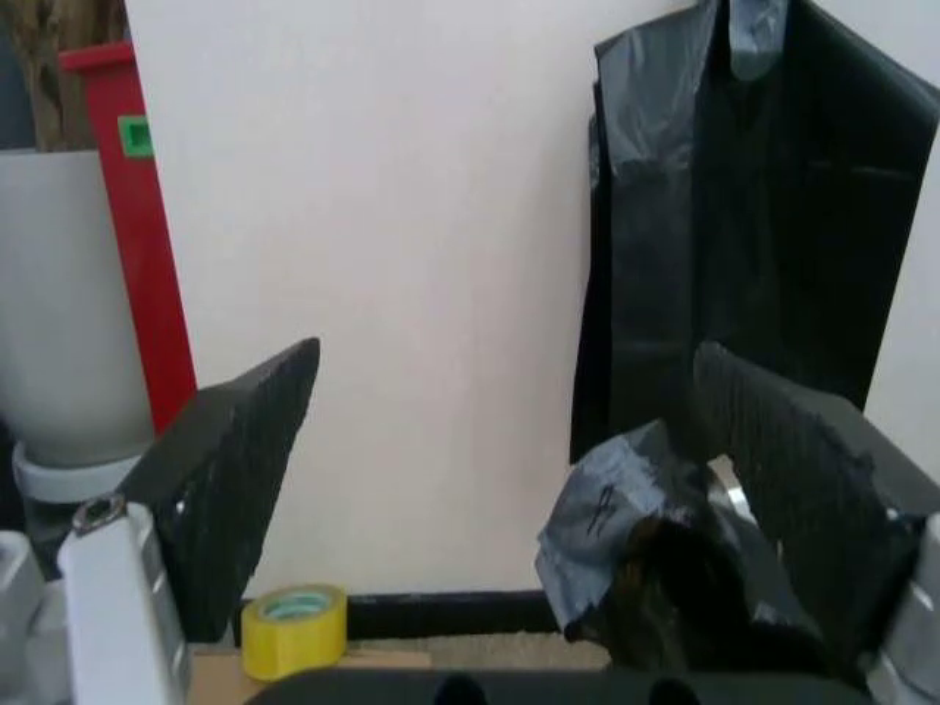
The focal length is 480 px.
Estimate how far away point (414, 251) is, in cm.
53.1
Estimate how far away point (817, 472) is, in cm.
8.7
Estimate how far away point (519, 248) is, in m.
0.53
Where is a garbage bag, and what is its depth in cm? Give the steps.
Location: (761, 140)
Edges: (590, 224), (905, 244)
Size in the image = sqrt((905 - 590)^2 + (244 - 224)^2) = 316 px
Physical size ≈ 30.6 cm
Distance = focal length * physical size / size in the image = 480 * 30.6 / 316 = 46.5 cm
